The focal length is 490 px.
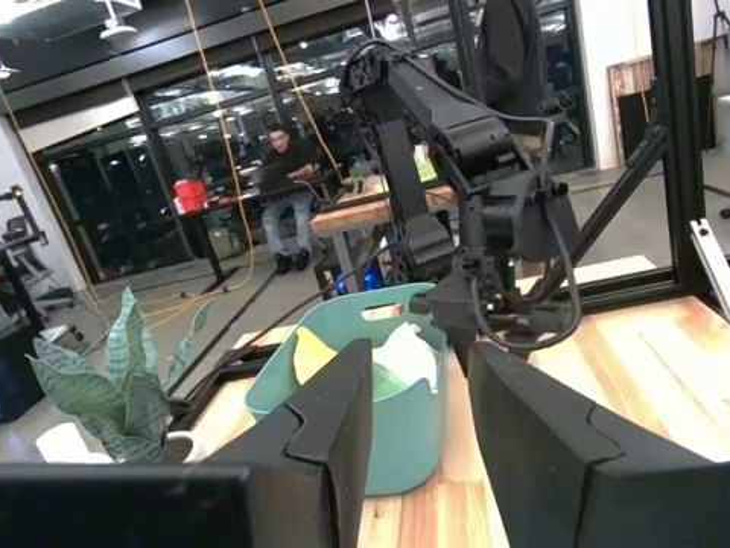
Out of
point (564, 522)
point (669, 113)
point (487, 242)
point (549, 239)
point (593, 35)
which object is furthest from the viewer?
point (593, 35)

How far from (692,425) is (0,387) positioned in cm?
373.6

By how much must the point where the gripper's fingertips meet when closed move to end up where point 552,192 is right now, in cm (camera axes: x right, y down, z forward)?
(15.1, -9.1, 31.6)

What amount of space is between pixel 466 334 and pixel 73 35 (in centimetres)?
546.3

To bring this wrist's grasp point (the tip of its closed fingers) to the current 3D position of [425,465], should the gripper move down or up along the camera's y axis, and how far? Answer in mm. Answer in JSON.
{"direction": "down", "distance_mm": 165}

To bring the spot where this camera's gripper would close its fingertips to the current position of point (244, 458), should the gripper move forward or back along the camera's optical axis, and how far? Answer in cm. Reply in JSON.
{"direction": "back", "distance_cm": 5.1}

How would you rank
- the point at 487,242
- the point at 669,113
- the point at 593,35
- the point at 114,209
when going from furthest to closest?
the point at 114,209
the point at 593,35
the point at 669,113
the point at 487,242

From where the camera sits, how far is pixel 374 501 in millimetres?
476

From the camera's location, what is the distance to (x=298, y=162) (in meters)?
4.437

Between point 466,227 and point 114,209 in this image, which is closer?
point 466,227

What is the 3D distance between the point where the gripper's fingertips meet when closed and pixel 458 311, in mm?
365

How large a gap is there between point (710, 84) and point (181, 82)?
4.357m

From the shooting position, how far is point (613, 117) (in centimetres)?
459.5

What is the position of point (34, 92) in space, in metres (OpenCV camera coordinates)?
(-3.153, -1.735, 4.774)

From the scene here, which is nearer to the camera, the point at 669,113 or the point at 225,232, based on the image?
the point at 669,113

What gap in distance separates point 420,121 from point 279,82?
14.561ft

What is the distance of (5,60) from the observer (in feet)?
15.407

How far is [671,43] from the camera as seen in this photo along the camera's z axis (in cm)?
57.4

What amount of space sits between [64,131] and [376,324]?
5327 millimetres

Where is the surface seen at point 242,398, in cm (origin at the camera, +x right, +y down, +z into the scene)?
(-18.8, 19.1, 76.3)

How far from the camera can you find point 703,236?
0.628 m

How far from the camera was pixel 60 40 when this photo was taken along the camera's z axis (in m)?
4.655

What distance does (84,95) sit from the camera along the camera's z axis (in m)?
4.770

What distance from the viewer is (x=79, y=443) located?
386mm

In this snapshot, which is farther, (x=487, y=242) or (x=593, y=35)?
(x=593, y=35)

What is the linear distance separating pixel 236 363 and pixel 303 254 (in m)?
3.738

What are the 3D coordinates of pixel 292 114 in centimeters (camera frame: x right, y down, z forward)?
(-67.0, -148.7, 464.6)
